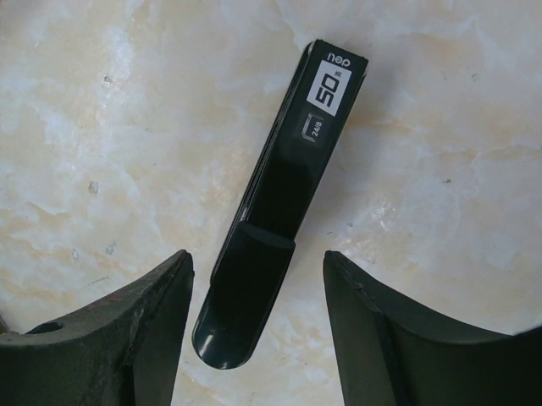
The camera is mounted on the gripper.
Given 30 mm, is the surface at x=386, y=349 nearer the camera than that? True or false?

False.

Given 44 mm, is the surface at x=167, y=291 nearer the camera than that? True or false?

False.

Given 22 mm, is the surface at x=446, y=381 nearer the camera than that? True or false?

False.

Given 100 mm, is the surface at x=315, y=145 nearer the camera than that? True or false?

False.

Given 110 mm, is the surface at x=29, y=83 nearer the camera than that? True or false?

False.

